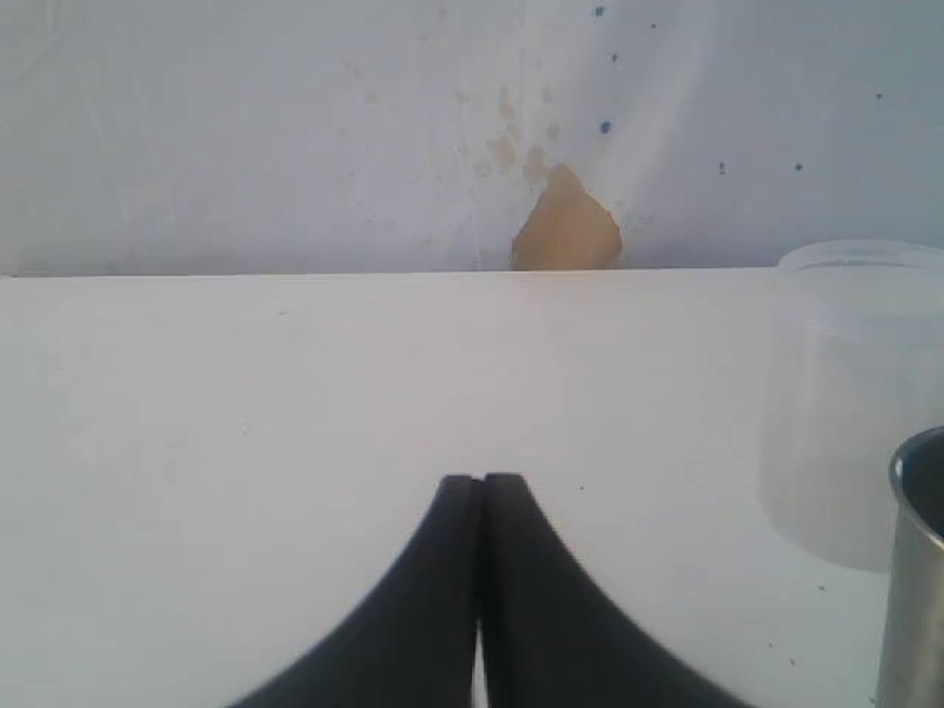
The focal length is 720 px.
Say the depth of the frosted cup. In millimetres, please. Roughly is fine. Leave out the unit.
327

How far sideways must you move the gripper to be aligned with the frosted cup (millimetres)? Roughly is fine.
170 right

